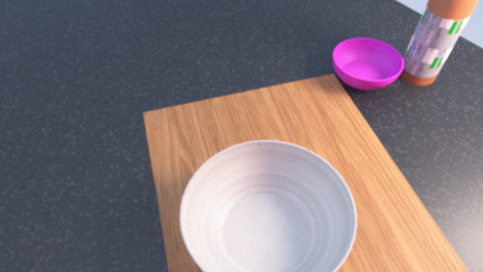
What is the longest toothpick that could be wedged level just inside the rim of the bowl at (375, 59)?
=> 10.1 centimeters.
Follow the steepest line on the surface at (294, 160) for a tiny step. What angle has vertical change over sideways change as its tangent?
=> 65 deg.
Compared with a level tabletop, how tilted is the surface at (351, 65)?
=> 2 deg.
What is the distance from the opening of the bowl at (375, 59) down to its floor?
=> 3.0 centimeters.
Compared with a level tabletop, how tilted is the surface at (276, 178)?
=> 43 deg.
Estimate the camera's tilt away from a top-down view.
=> 41 deg.
